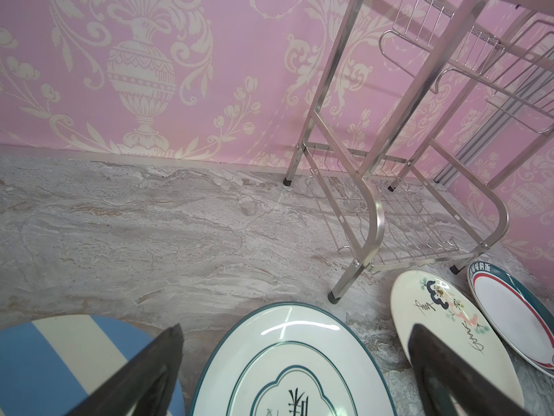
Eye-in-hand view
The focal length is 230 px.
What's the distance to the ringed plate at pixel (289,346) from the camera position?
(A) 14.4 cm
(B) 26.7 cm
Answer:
B
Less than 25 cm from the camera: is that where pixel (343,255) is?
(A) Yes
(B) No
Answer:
B
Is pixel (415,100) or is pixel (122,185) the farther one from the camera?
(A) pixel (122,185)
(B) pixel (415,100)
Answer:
A
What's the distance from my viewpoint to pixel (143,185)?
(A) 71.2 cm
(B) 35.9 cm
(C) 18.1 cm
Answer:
B
